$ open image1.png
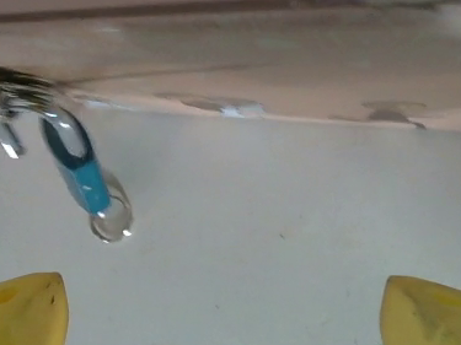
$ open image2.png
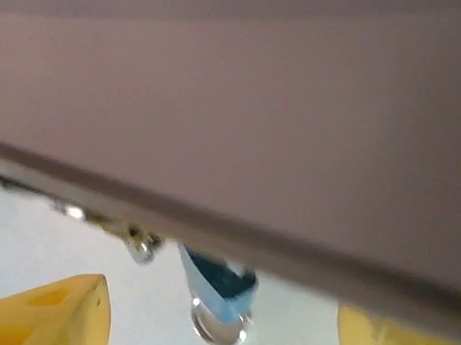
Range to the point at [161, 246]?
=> Approx. 0.138 metres.
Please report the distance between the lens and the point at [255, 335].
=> Approx. 0.124 metres.
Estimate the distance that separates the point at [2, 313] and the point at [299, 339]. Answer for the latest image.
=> Approx. 0.070 metres.
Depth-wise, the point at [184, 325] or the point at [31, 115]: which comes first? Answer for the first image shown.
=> The point at [184, 325].
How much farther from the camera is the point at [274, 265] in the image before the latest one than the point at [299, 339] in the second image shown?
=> 0.023 metres.
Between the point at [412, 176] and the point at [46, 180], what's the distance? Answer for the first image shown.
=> Approx. 0.128 metres.
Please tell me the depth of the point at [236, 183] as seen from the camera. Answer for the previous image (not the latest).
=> Approx. 0.148 metres.
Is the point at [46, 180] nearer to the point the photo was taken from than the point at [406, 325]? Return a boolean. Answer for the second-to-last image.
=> False
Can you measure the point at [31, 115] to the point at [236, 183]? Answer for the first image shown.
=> Approx. 0.093 metres.
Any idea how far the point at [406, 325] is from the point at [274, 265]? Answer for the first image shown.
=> Approx. 0.058 metres.
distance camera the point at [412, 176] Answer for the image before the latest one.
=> Approx. 0.128 metres.
